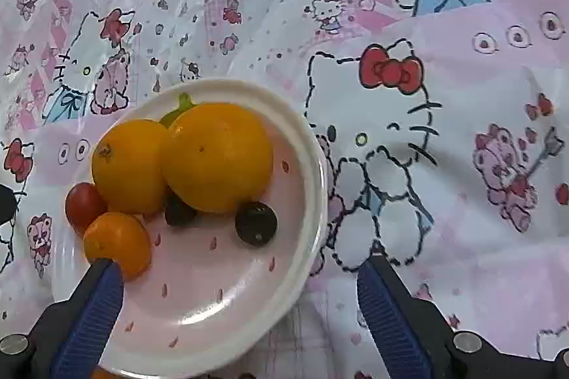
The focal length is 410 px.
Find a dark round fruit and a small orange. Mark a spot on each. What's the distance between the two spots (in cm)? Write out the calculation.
Dark round fruit: at (254, 221), depth ≈ 21.7 cm
Small orange: at (116, 236), depth ≈ 23.5 cm
Difference in the image plane ≈ 8.4 cm
Depth difference = 23.5 - 21.7 = 1.8 cm
Straight-line distance = sqrt(difference in the image plane^2 + depth difference^2) = sqrt(8.4^2 + 1.8^2) = 8.6 cm
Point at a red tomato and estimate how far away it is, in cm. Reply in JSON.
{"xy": [83, 207], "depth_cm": 25.7}
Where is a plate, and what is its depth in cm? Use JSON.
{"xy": [210, 295], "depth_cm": 22.7}
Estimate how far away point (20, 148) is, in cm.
34.7
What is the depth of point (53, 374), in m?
0.07
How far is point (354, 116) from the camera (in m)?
0.22
